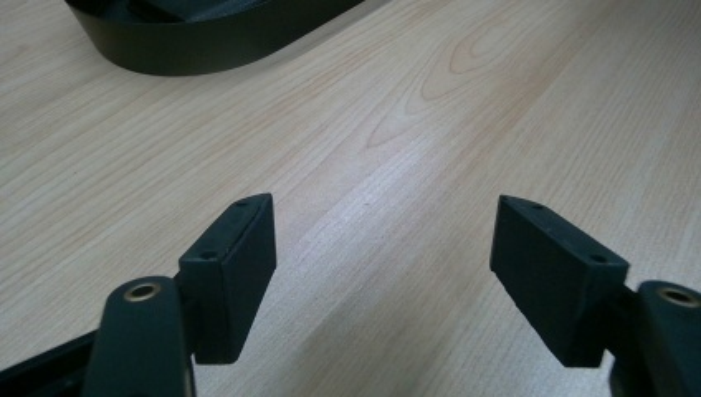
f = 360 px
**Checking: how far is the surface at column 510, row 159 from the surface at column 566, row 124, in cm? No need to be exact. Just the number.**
4

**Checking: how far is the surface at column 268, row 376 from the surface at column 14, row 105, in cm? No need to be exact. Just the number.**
20

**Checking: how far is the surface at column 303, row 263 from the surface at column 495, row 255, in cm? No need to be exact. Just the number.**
7

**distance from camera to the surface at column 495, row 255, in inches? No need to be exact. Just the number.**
4

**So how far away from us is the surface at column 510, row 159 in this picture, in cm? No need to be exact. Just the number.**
17

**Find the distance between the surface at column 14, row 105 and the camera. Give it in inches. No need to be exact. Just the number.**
8

